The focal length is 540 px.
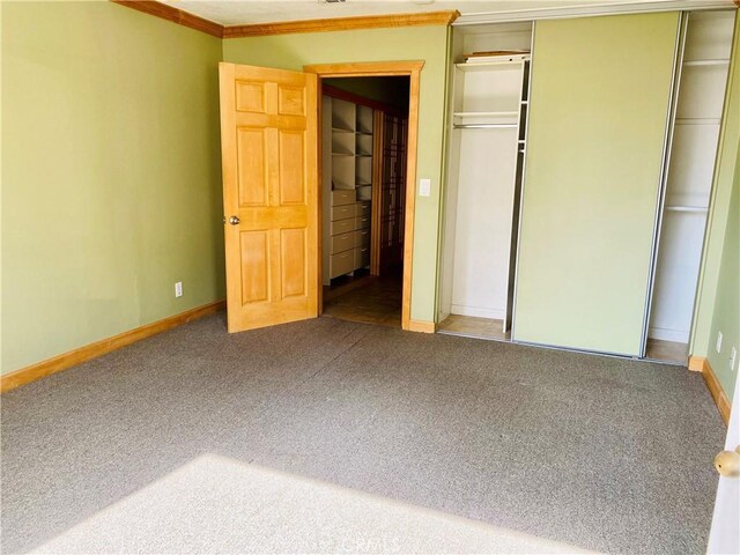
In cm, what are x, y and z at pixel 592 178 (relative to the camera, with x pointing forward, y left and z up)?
(383, -157, 70)

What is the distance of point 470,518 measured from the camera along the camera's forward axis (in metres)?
2.10

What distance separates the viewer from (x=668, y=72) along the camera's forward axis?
3561 mm

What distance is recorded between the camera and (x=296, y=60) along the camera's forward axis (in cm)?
441

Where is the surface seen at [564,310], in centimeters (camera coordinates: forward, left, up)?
(404, -145, -25)

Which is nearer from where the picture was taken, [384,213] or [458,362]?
[458,362]

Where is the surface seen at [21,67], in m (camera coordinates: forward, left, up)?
(3.00, 1.93, 1.16)

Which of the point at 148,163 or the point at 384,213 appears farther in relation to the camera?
the point at 384,213

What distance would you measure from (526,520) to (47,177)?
3.15 meters

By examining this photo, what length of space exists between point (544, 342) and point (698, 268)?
1.21 meters

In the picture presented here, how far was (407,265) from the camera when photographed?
14.4 feet

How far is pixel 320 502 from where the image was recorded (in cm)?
218

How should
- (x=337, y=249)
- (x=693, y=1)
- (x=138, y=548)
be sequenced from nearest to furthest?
(x=138, y=548) → (x=693, y=1) → (x=337, y=249)

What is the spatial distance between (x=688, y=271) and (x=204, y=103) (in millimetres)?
4083

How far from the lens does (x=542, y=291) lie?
13.4 feet

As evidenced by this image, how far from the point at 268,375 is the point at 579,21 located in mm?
3156

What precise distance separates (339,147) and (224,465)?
14.5ft

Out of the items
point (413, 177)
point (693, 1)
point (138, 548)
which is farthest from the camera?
point (413, 177)

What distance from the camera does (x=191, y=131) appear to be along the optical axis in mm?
4375

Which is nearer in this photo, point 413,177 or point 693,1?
point 693,1

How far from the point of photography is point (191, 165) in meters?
4.41

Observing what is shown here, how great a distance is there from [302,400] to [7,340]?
1.71 meters

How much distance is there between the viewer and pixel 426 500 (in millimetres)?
2211
